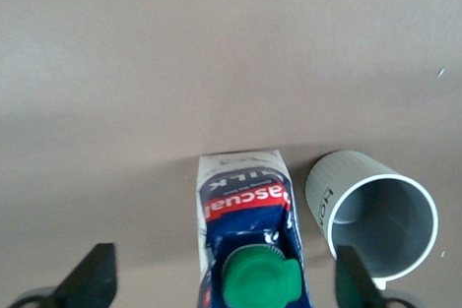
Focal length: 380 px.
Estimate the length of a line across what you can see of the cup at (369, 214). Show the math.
Actual size ≈ 11.4 cm
Opposite edges: (309, 173), (427, 255)
Size in pixels = √((427 − 309)² + (255 − 173)²) = 144 px
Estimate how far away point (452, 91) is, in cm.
35.9
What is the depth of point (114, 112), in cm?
34.6
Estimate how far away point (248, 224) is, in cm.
20.8
